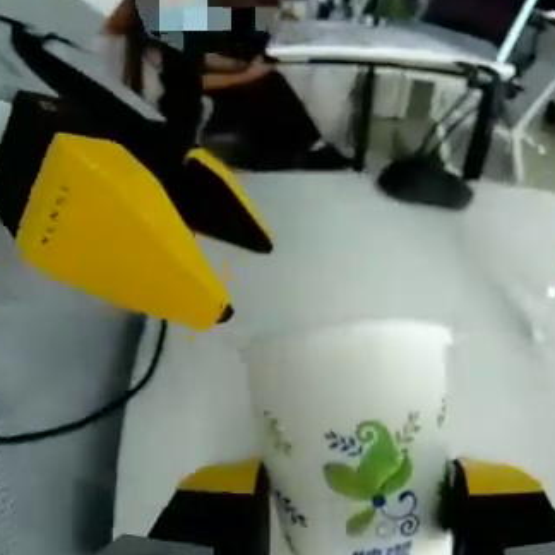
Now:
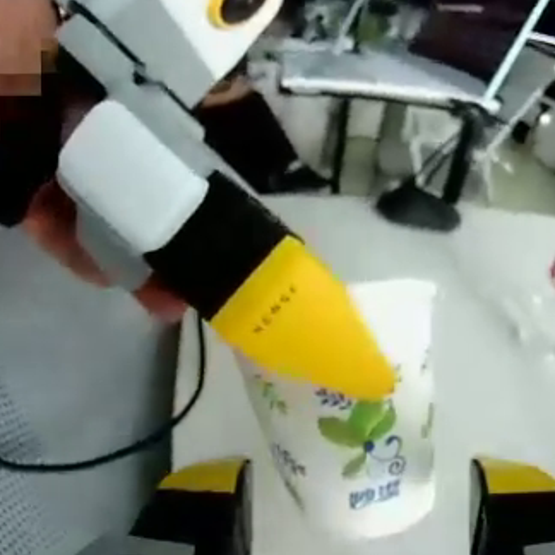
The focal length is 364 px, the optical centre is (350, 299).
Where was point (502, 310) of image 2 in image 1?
[514, 302]
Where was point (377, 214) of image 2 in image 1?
[379, 191]
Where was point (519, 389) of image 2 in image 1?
[525, 400]
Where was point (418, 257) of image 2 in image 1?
[420, 239]
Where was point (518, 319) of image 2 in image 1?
[531, 314]
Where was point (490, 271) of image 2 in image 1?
[504, 256]
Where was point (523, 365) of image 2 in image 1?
[533, 370]
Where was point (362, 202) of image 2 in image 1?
[361, 177]
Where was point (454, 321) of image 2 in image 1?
[454, 314]
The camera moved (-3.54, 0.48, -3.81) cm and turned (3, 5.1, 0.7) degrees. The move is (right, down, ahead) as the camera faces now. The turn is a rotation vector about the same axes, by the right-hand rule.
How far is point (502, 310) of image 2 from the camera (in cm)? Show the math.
Same point in image 1: (514, 302)
Lens distortion: too large to triangulate
Estimated depth ≈ 31.7 cm
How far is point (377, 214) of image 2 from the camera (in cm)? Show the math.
Same point in image 1: (379, 191)
Lens distortion: small
Corrected for the turn = (379, 191) rotated by (-3, -5.1, -0.7) degrees = (345, 212)
Parallax in x = 345 − 377 = -32 px
Pixels from centre = 345 − 350 = -5 px
Depth = (focal length × move right − pixels from centre × move ahead) / parallax = (364 × (-3.54) − (-5) × (-3.81)) / (-32) = (-1288.56 − 19.05) / (-32) = -1307.61 / (-32) = 40.9 cm
